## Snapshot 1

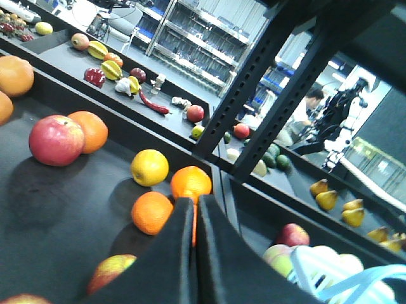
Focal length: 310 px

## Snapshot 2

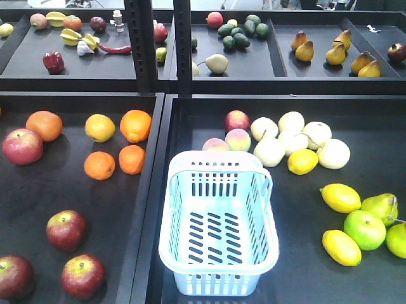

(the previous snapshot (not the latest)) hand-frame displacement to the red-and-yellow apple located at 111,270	Left 9.2 centimeters, down 20.2 centimeters, forward 18.2 centimeters
